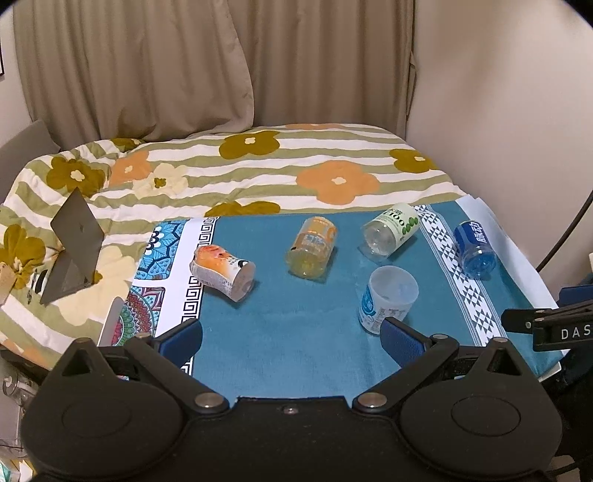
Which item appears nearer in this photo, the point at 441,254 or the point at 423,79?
the point at 441,254

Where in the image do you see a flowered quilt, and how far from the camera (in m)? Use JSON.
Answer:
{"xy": [259, 174], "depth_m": 0.976}

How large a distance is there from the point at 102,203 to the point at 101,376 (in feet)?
3.670

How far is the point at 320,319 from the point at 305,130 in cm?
108.8

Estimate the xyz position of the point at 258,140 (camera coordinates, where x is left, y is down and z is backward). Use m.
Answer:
(0.141, -0.511, -1.133)

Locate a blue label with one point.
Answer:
(387, 300)

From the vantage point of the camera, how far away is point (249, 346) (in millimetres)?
341

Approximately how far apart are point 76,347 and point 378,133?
1.482 metres

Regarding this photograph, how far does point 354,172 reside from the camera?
980 mm

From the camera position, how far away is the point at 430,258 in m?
0.441

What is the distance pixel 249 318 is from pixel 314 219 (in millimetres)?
178

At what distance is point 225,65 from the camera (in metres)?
1.047

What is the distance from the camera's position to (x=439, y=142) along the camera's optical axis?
1144 mm

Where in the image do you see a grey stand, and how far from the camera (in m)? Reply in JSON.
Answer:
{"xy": [72, 245], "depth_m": 0.573}

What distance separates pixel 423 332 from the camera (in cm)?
34.4

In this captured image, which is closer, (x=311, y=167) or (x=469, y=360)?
(x=469, y=360)

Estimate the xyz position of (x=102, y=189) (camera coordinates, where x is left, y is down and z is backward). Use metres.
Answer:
(0.859, -0.310, -1.017)

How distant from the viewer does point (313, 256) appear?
1.245 feet

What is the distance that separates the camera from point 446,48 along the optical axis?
2.768 feet

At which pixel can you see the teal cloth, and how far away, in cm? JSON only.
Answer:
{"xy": [289, 334], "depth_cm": 35.4}

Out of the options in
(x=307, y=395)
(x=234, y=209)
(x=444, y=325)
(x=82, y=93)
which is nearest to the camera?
(x=307, y=395)
